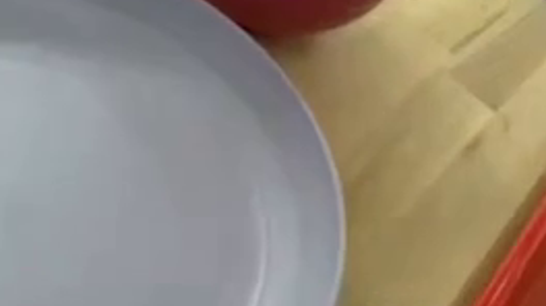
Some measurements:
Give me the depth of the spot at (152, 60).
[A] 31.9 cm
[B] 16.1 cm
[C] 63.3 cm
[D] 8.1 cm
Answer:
A
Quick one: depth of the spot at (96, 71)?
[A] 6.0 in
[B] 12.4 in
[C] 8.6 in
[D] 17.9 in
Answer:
B
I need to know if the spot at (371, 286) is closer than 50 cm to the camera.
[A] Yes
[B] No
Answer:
A
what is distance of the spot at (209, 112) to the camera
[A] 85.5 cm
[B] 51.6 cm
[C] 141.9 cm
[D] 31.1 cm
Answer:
D
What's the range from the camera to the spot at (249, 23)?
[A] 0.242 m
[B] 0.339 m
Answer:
B
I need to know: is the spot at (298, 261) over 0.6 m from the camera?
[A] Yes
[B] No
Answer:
B
